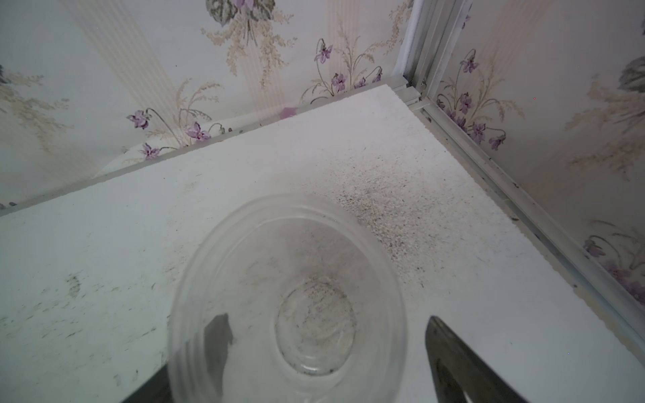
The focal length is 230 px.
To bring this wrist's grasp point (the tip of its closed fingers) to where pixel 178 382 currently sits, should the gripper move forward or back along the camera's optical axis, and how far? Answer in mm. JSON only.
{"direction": "back", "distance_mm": 25}

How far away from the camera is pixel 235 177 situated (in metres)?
0.232

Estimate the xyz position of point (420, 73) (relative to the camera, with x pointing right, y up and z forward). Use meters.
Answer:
(0.136, 0.169, 0.322)

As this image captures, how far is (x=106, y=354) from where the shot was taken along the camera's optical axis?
6.20 inches

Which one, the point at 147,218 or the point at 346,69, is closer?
the point at 147,218

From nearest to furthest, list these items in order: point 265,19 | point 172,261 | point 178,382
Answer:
point 178,382
point 172,261
point 265,19

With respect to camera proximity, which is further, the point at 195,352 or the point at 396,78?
the point at 396,78

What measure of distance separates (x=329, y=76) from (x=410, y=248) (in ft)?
0.767

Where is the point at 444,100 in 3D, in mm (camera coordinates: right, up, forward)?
(179, 139, 338)

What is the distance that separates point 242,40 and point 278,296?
0.239m

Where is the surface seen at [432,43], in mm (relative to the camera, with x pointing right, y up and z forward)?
(143, 194, 300)

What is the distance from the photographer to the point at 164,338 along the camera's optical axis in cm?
16.2

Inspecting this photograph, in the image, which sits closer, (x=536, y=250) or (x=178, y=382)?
(x=178, y=382)

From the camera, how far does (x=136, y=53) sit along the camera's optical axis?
0.209m

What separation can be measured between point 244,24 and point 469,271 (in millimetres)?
299

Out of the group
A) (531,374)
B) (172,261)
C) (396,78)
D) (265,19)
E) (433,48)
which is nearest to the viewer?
(531,374)

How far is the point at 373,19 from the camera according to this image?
0.275 meters

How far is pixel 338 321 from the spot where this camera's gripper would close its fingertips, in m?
0.077

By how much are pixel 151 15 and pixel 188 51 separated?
35mm

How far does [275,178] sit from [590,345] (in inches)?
10.72

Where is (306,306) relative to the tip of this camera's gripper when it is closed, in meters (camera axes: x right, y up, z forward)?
(-0.014, -0.024, 0.074)

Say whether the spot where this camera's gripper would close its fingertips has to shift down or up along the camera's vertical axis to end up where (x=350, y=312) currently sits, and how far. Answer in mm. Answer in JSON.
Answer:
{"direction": "down", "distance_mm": 27}

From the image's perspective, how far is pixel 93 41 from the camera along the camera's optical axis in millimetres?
190

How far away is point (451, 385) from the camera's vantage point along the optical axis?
0.243 feet

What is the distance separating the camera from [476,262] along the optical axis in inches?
7.30

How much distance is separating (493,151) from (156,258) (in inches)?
15.45

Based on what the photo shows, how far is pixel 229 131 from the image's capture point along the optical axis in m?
0.293
